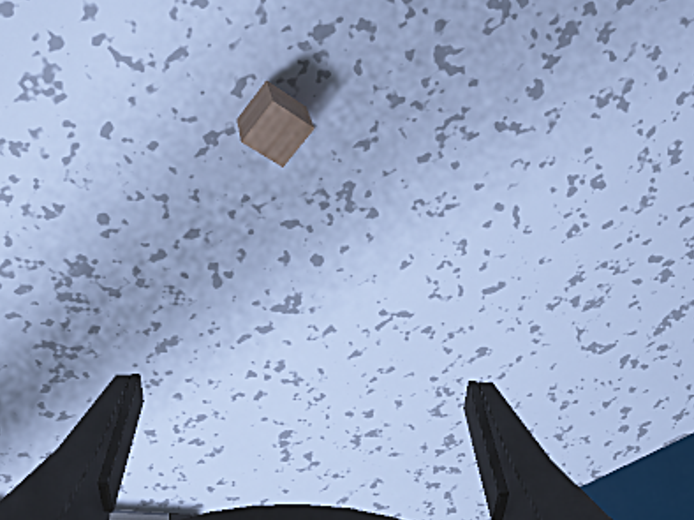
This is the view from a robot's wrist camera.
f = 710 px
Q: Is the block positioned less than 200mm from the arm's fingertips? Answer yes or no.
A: Yes
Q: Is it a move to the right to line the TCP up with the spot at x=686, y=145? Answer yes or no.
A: Yes
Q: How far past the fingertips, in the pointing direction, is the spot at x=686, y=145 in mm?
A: 180mm
